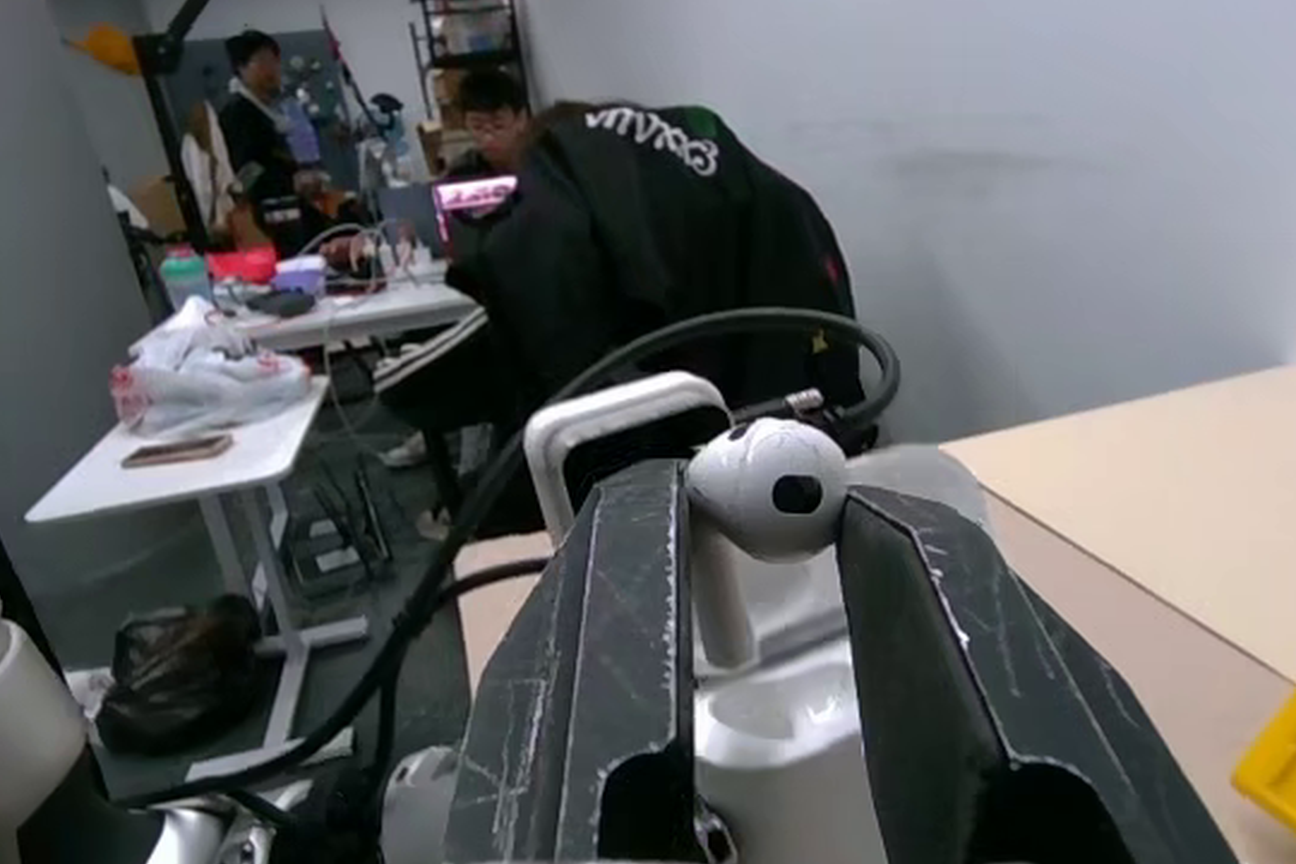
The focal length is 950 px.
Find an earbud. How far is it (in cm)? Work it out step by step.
Location: (769, 478)
Edge pixels: (766, 418), (766, 560)
Size in the image = 560 - 418 = 142 px
Physical size ~ 1.5 cm
Depth = focal length * physical size / size in the image = 950 * 1.5 / 142 = 10.0 cm
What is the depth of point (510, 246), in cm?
111.2
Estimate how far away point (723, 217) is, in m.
1.220
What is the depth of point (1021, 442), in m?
0.770
